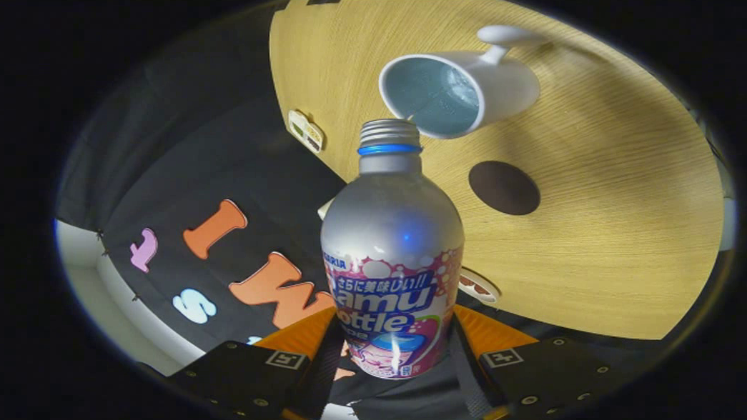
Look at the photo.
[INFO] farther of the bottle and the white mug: the white mug
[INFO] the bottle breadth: 5.8 cm
